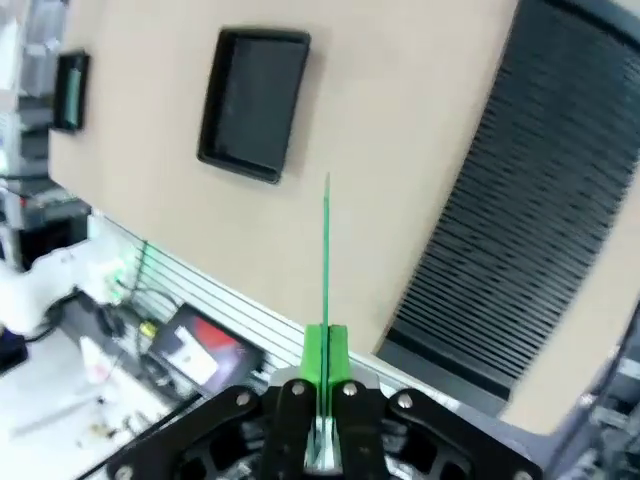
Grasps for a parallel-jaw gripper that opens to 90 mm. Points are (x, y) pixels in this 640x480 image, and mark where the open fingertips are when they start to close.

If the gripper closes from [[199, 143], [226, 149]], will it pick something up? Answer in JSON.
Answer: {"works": false, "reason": "off_balance"}

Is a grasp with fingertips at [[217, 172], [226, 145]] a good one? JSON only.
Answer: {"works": true}

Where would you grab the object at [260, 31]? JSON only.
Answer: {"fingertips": [[260, 52], [263, 19]]}

